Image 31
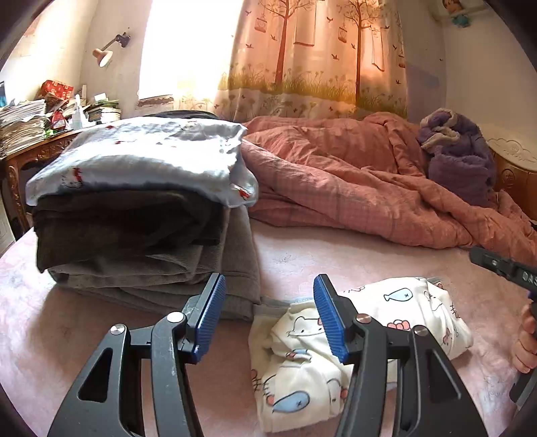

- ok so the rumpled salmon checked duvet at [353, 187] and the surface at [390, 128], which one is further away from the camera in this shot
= surface at [390, 128]
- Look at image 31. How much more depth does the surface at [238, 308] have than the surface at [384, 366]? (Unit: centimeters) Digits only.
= 13.5
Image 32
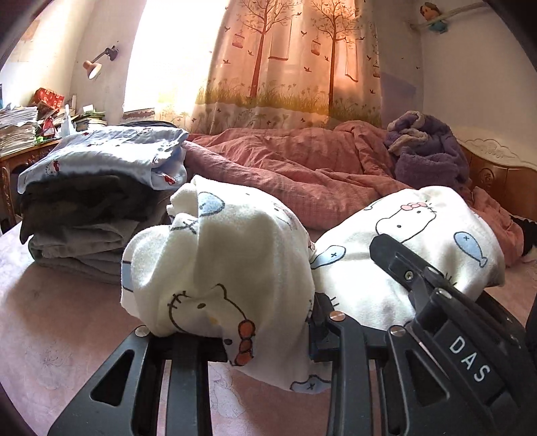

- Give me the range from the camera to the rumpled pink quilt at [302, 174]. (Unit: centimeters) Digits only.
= 45.2
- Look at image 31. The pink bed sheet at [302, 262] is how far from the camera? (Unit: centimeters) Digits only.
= 29.6
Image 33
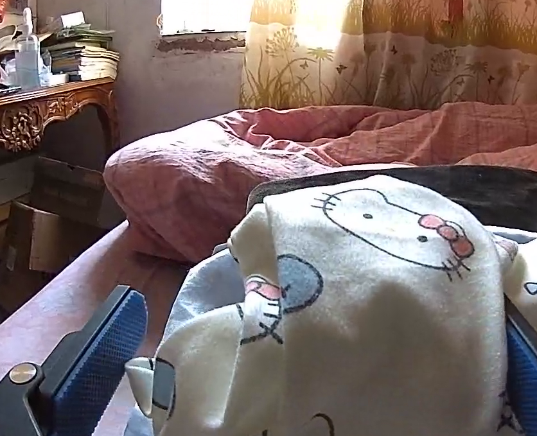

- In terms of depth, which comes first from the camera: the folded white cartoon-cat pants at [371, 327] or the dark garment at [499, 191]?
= folded white cartoon-cat pants
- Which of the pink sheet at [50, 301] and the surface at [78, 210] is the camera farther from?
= surface at [78, 210]
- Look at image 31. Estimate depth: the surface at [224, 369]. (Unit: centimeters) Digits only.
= 14.5
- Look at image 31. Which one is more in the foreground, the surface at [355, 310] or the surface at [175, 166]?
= surface at [355, 310]
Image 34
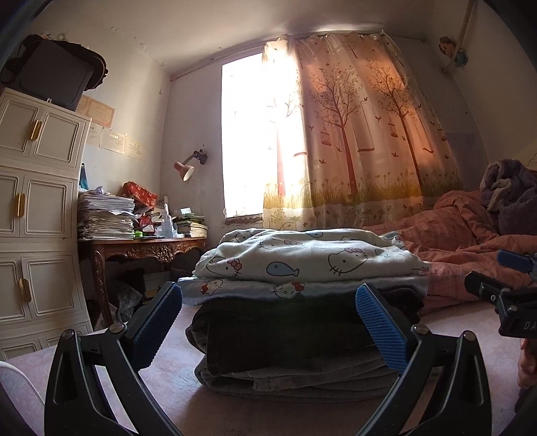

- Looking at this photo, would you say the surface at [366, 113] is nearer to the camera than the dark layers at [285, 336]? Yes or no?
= no
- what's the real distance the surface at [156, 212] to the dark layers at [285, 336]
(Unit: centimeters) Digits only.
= 143.7
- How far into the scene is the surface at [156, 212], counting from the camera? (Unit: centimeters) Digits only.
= 133.5
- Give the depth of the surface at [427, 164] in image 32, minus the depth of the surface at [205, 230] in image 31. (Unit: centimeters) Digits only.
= 33.2
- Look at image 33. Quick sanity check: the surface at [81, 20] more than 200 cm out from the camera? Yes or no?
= no
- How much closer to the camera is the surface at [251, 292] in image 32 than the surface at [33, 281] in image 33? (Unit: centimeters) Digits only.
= 74.4
